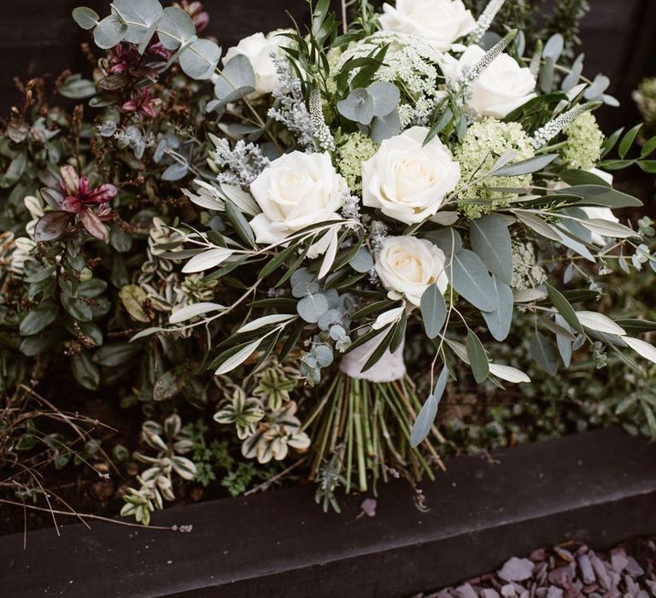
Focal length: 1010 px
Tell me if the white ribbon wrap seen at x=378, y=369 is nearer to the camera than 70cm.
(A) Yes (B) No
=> (B)
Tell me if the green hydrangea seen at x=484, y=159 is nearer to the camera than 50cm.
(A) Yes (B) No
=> (B)
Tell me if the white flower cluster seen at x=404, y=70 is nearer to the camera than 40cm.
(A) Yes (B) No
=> (B)
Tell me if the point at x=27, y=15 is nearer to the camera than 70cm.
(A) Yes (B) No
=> (B)
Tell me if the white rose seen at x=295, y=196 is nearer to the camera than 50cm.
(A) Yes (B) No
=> (B)
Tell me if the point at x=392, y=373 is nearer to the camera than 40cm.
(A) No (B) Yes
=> (A)
